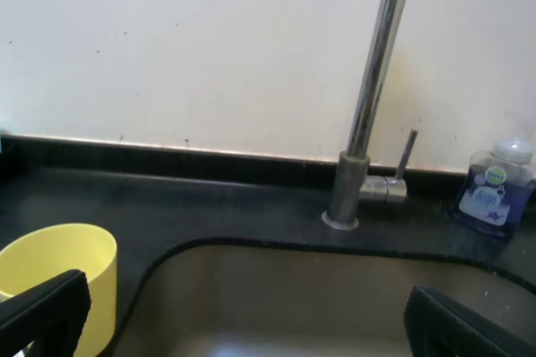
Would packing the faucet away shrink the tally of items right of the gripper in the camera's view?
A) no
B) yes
B)
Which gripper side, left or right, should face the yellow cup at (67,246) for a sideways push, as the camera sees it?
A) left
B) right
A)
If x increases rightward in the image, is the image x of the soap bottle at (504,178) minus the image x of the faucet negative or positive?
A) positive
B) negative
A)
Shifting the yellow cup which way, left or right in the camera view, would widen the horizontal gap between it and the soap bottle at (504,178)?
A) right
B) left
B)
